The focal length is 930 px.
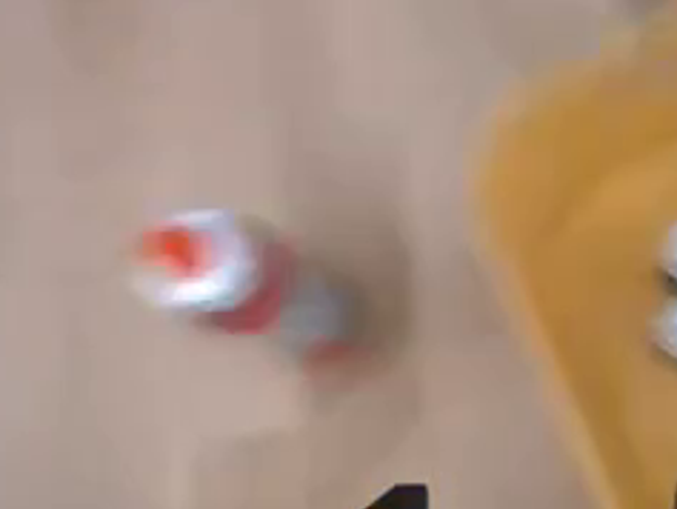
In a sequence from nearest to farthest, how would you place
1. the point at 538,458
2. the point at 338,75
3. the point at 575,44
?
the point at 538,458 → the point at 575,44 → the point at 338,75

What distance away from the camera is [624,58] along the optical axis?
0.880 ft

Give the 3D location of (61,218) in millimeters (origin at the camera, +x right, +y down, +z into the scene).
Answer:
(-110, -13, 399)

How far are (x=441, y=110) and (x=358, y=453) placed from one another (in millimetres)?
134

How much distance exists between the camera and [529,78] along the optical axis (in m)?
0.354

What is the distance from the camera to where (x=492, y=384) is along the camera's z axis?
0.329 metres

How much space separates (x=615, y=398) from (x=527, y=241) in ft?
0.206

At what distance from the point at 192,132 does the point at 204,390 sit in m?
0.104

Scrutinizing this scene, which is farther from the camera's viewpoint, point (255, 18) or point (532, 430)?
point (255, 18)

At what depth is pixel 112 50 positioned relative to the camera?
41.2 centimetres

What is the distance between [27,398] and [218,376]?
0.264 feet

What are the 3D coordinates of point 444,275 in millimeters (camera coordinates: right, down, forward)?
(40, 8, 345)

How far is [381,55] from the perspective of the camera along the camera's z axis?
14.77 inches

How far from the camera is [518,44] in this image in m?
0.359

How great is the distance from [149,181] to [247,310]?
0.408 feet

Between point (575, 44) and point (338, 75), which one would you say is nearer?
point (575, 44)

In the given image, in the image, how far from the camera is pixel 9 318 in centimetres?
39.4

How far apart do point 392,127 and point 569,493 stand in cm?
15.4

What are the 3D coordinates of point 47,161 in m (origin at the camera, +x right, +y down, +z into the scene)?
(-0.117, -0.037, 0.407)

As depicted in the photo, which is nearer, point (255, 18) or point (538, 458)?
point (538, 458)

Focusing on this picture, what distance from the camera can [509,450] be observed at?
1.054 ft

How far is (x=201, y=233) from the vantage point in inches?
10.38

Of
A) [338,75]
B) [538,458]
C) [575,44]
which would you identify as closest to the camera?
[538,458]
